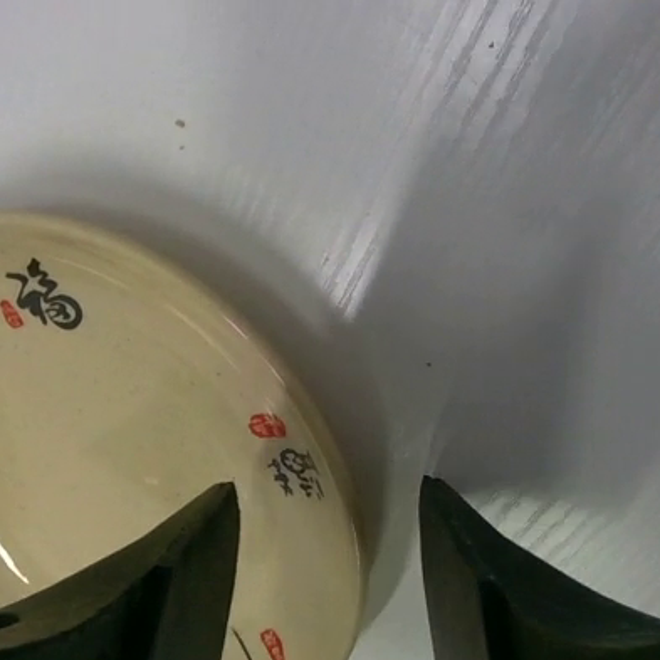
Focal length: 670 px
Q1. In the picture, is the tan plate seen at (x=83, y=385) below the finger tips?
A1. no

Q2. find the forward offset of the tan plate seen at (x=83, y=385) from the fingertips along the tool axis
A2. 1.3in

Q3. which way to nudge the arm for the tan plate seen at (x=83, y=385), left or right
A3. left

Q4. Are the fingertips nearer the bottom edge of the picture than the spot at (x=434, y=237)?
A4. yes

